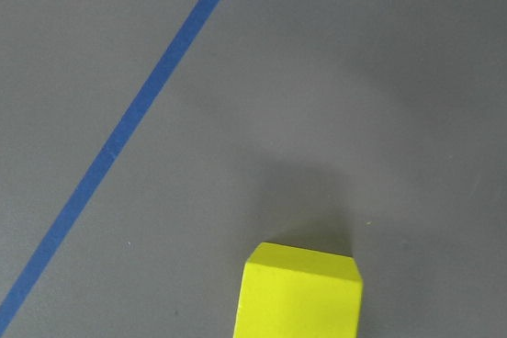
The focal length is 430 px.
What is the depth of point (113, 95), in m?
0.241
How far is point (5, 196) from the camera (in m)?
0.243
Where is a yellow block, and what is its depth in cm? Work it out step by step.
Pixel: (300, 295)
Edges: (239, 299), (357, 316)
Size in pixels = √((357 - 239)² + (316 - 299)²) = 119 px
Physical size ≈ 5.0 cm
Distance from the camera = focal length × physical size / size in pixels = 430 × 5.0 / 119 = 18.1 cm
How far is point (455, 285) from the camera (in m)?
0.223
